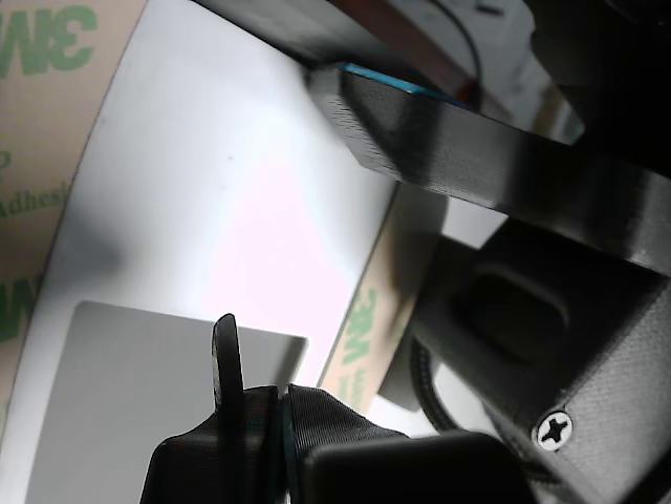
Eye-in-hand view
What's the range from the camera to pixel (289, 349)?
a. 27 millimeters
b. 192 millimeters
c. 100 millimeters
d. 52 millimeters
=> b
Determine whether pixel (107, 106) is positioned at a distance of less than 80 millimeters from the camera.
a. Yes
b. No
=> b
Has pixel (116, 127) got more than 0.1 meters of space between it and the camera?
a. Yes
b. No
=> a
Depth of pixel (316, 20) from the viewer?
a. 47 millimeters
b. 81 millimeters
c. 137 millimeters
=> c
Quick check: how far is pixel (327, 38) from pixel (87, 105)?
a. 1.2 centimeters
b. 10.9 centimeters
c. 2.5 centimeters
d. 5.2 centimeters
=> d
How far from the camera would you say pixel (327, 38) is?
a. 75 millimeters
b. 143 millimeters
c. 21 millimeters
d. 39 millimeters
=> b
